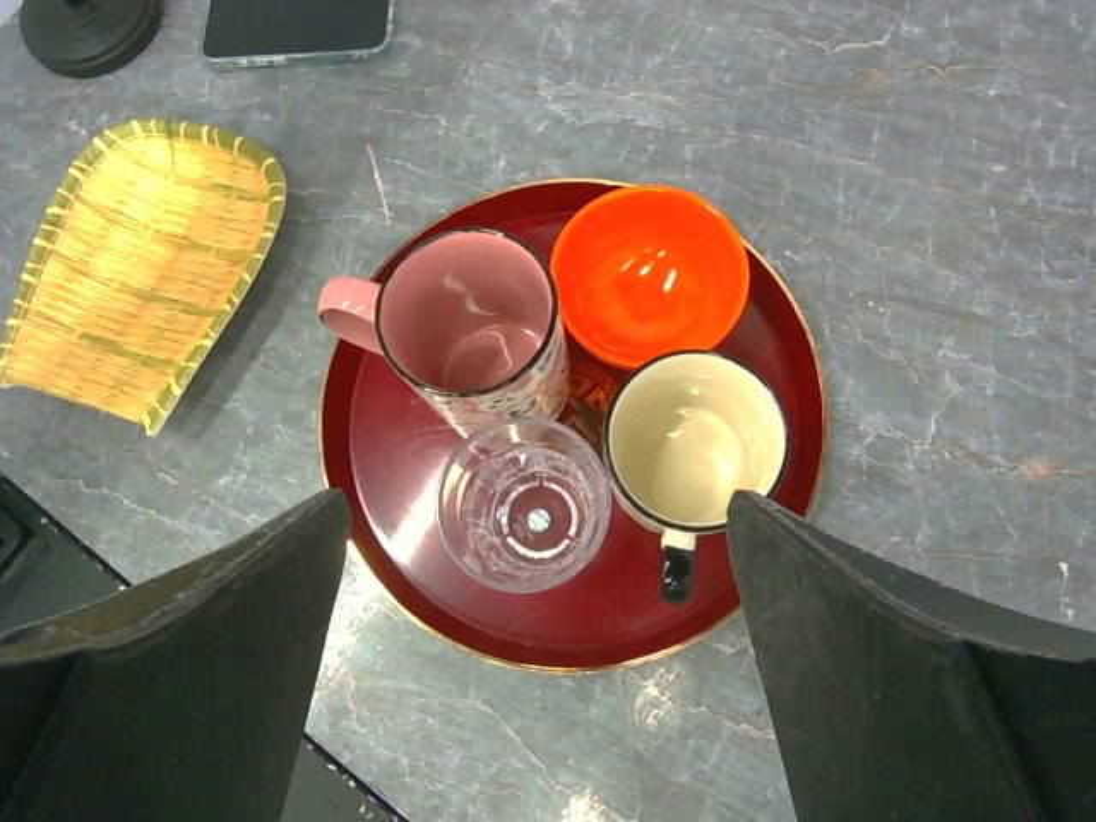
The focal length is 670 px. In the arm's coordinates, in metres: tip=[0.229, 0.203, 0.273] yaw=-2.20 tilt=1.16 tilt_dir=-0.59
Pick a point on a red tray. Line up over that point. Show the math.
Red tray: pixel (403, 565)
Going straight down, the gripper lands at: (576, 561)
Gap right in the image ~ -0.107 m
Gap up in the image ~ 0.005 m
Image right, in the arm's axes = (cos(yaw), sin(yaw)) = (cos(-2.20), sin(-2.20)) = (-0.589, -0.808)
Image up, in the arm's axes = (-sin(yaw), cos(yaw)) = (0.808, -0.589)
Move = gap right * image right + gap up * image up = -0.107 * (-0.589, -0.808) + 0.005 * (0.808, -0.589) = (0.067, 0.084) m
Goal = tip + move = (0.229, 0.203) + (0.067, 0.084) = (0.296, 0.287) m
Length of the move = sqrt(0.067**2 + 0.084**2) = 0.107 m
Lined up before moving (within 0.02 m)? 0.107 >= 0.02, so no
